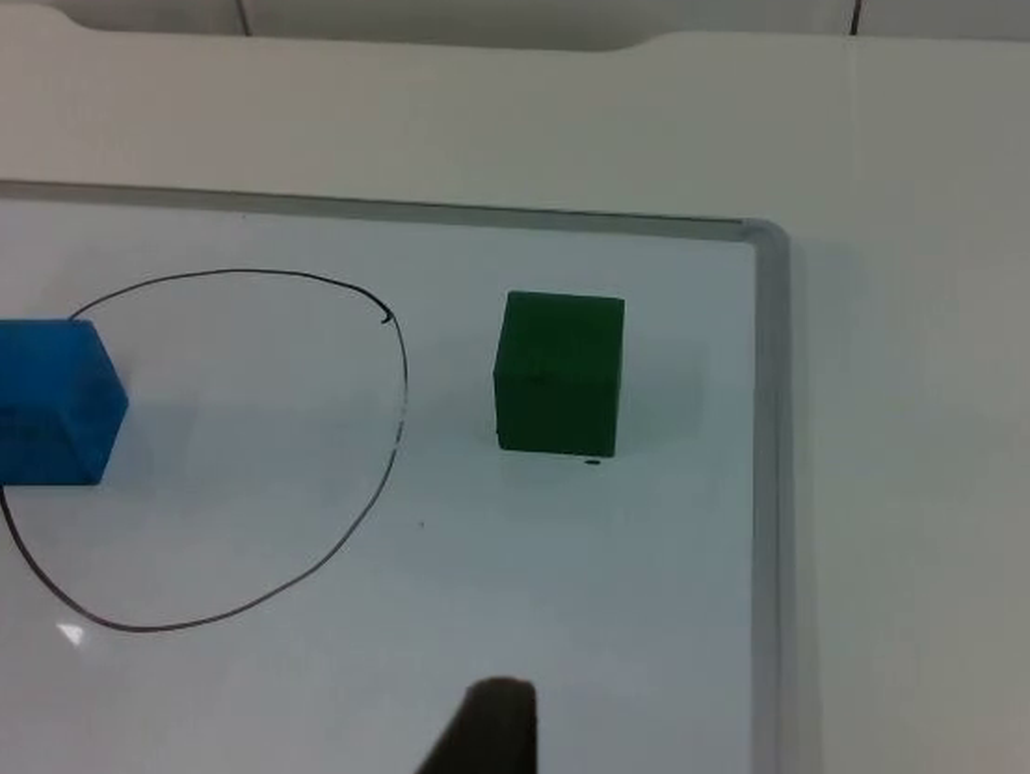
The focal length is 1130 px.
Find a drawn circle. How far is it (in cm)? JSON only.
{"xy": [361, 296], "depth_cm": 55.9}
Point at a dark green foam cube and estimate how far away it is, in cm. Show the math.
Position in the image: (556, 373)
Edge pixels: (551, 451), (562, 295)
Apparent size = sqrt((562 - 551)**2 + (451 - 295)**2) = 156 px
True size ~ 6.6 cm
Distance = focal length * true size / apparent size = 1130 * 6.6 / 156 = 47.8 cm
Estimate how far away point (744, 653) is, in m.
0.42
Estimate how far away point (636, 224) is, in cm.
59.5
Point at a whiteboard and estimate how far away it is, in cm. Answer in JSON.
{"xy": [255, 735], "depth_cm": 40.5}
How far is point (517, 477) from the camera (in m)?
0.48
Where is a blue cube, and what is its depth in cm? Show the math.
Position in the image: (60, 400)
Edge pixels: (60, 320), (60, 484)
Apparent size = 484 - 320 = 164 px
True size ~ 6.7 cm
Distance = focal length * true size / apparent size = 1130 * 6.7 / 164 = 46.2 cm
